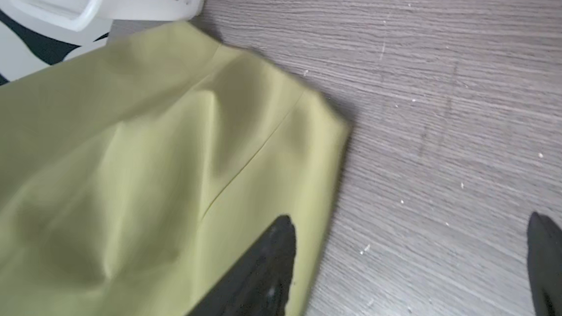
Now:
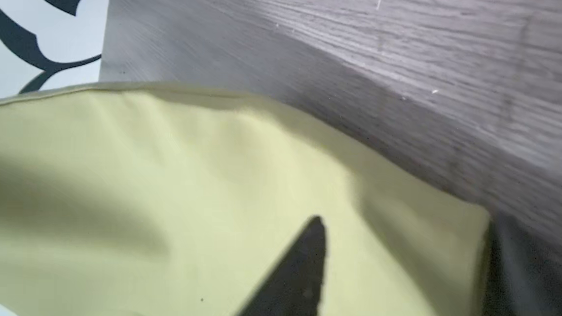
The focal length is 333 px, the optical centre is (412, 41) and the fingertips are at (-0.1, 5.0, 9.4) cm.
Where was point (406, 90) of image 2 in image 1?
[398, 101]
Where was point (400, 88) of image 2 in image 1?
[394, 101]
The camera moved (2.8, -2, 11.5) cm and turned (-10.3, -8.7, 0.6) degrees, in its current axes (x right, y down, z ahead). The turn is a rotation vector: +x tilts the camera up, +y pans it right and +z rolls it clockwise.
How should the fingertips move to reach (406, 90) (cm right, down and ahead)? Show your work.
Match in image 1: (398, 101)
Lens distortion: small, but non-square pixels can throw off triangulation
Estimated depth ≈ 12.5 cm
Right of the camera = (x - centre x) · depth / focal length = (406 - 412) · 12.5 / 333 = -0.2 cm
Down from the camera = (y - centre y) · depth / focal length = (90 - 41) · 12.5 / 333 = 1.8 cm
Offset = (right, down, depth) - fingertips = (-0.2, 1.8, 12.5) - (-0.1, 5.0, 9.4) = (-0.1, -3.2, 3.1) cm
Would closing now pinch that exact spot? no
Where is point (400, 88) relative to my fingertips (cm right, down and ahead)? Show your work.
Match in image 1: (394, 101)
Lens distortion: small
Without the rotation = (394, 101) rotated by (10.3, 8.7, -0.6) degrees = (445, 40)
Shift in y = 40 - 88 = -48 px
Pixels from centre = 40 - 41 = -1 px
Depth = (focal length · move down - pixels from centre · move ahead) / shift = (333 · (-2) - (-1) · 11.5) / (-48) = (-666 - (-11.5)) / (-48) = -654.5 / (-48) = 13.6 cm
Right of the camera = (x - centre x) · depth / focal length = (400 - 412) · 13.6 / 333 = -0.5 cm
Down from the camera = (y - centre y) · depth / focal length = (88 - 41) · 13.6 / 333 = 1.9 cm
Offset = (right, down, depth) - fingertips = (-0.5, 1.9, 13.6) - (-0.1, 5.0, 9.4) = (-0.4, -3.1, 4.2) cm
Would closing now pinch that exact spot? no
